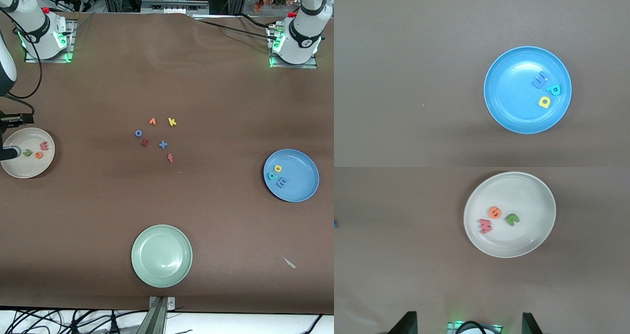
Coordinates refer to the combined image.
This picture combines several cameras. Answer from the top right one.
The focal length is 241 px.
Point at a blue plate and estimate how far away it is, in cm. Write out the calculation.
Location: (509, 92)
Opposite edges: (484, 90), (571, 90)
Apparent span = 571 - 484 = 87 px
Real span ≈ 19.7 cm
Depth = focal length * real span / apparent span = 241 * 19.7 / 87 = 54.6 cm
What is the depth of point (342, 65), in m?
0.552
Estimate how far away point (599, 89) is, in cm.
56.3
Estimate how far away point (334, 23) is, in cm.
53.6
